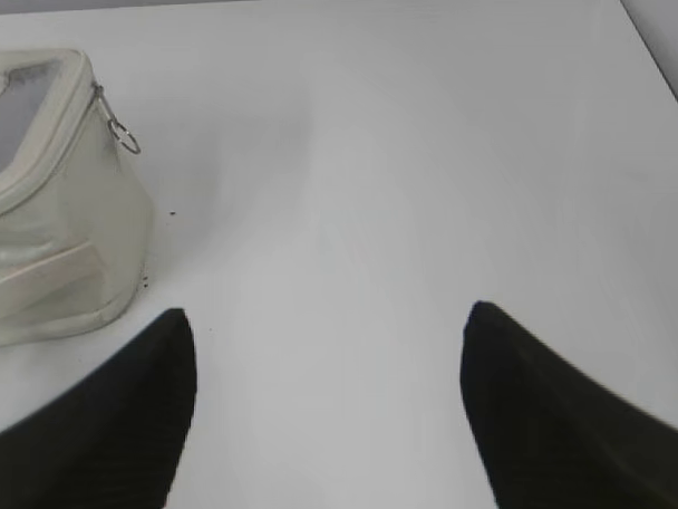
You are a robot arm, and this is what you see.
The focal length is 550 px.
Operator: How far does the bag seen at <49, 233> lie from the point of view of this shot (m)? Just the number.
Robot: 0.314
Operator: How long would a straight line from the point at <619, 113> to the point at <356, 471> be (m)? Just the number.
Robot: 0.371
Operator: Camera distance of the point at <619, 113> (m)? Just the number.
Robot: 0.474
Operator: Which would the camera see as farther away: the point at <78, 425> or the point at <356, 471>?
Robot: point at <356, 471>
